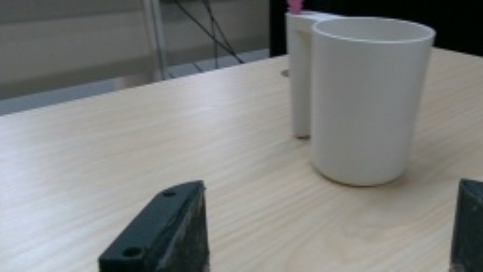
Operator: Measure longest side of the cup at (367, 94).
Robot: 4.7 in.
